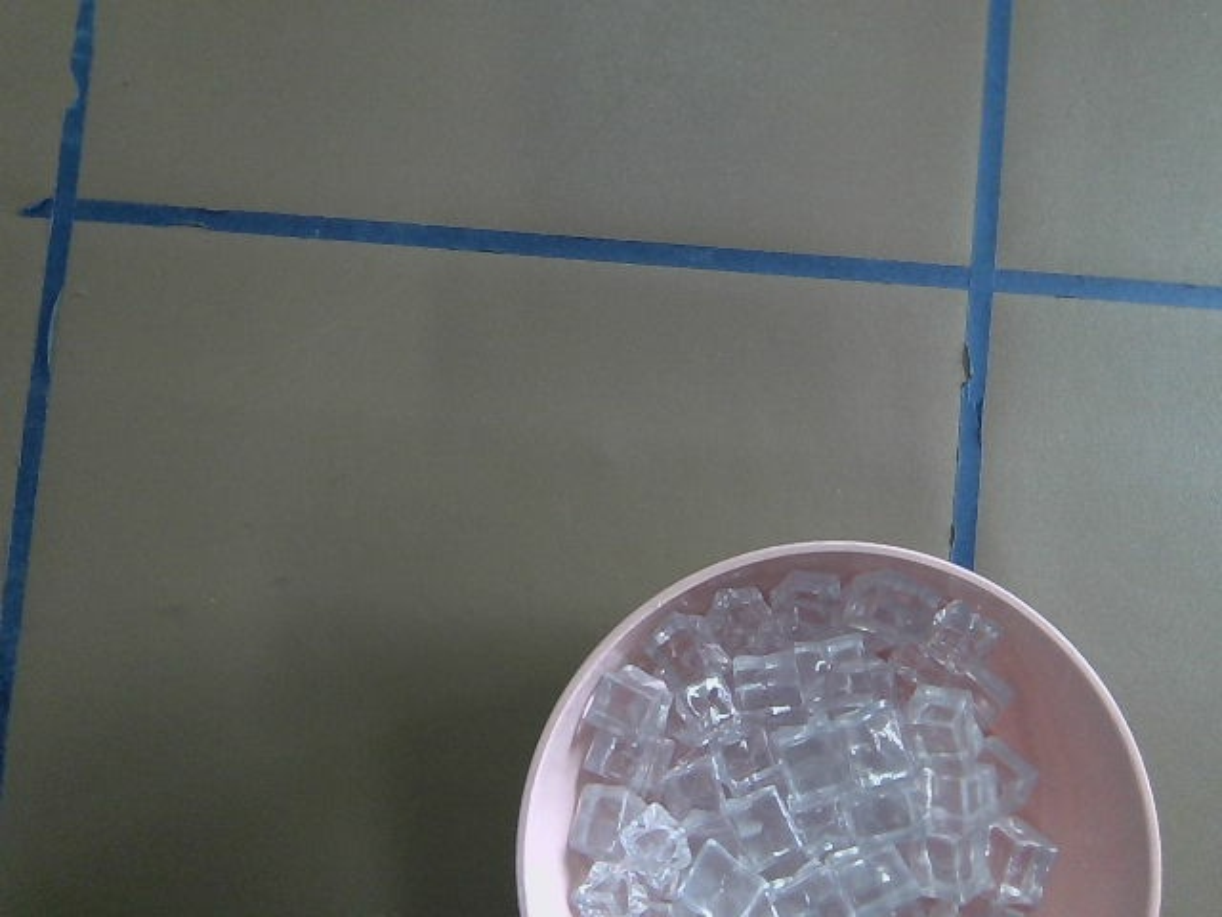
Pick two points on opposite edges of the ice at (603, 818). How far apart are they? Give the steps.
True span ≈ 2.6 cm
Endpoints: (586, 854), (619, 787)
Apparent span = √((619 - 586)² + (854 - 787)²) = 75 px
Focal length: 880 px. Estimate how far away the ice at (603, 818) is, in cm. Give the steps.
Distance from the camera = focal length × true span / apparent span = 880 × 2.6 / 75 = 30.5 cm
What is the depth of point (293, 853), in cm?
37.7
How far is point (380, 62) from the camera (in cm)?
39.1
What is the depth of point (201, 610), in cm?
38.3
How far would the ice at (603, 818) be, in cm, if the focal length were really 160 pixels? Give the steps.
Distance from the camera = focal length × true span / apparent span = 160 × 2.6 / 75 = 5.5 cm
